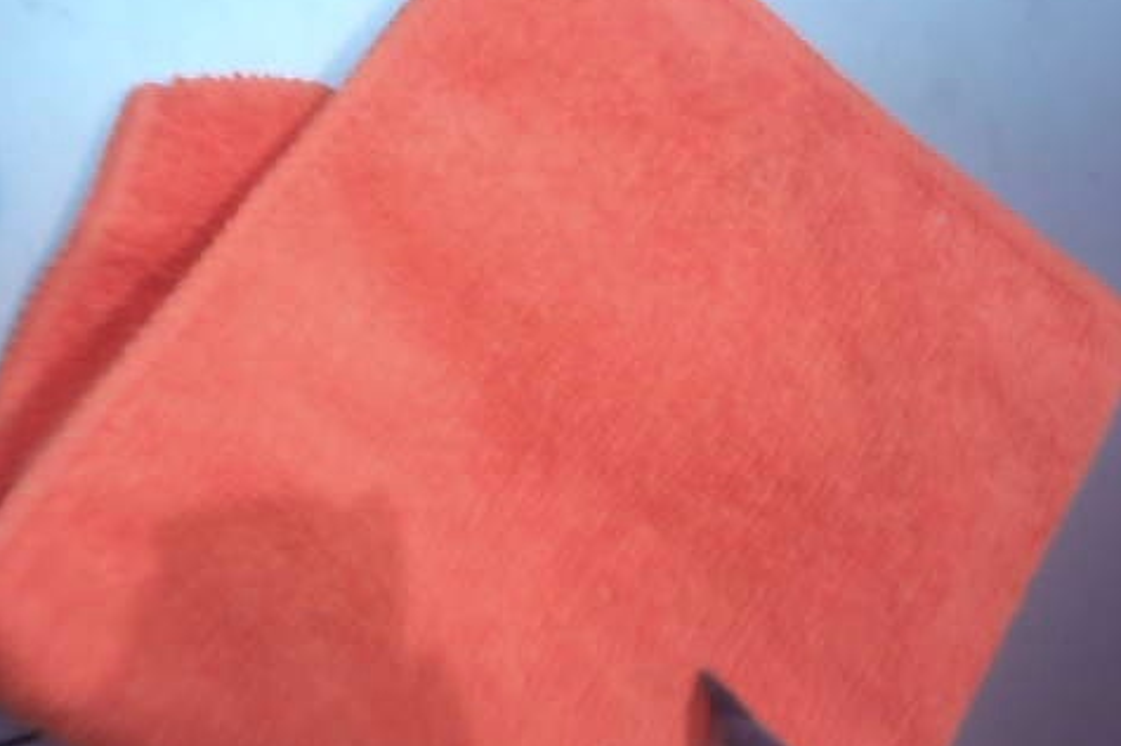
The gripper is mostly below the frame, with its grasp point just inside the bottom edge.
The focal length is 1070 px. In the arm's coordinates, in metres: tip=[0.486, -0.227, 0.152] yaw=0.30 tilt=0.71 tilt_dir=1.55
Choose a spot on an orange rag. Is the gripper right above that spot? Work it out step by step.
Orange rag: pixel (588, 374)
Spot straight below the gripper: (251, 623)
Offset right in the picture: about 0.054 m
Offset up in the picture: about 0.038 m
Picture right, in the arm's axes = (cos(yaw), sin(yaw)) = (cos(0.30), sin(0.30)) = (0.955, 0.296)
Picture up, in the arm's axes = (-sin(yaw), cos(yaw)) = (-0.296, 0.955)
Move = offset right * picture right + offset up * picture up = 0.054 * (0.955, 0.296) + 0.038 * (-0.296, 0.955) = (0.040, 0.052) m
New position = tip + move = (0.486, -0.227) + (0.040, 0.052) = (0.526, -0.175) m
Distance to move = sqrt(0.040^2 + 0.052^2) = 0.066 m
Lined up (within 0.02 m)? 0.066 >= 0.02, so no
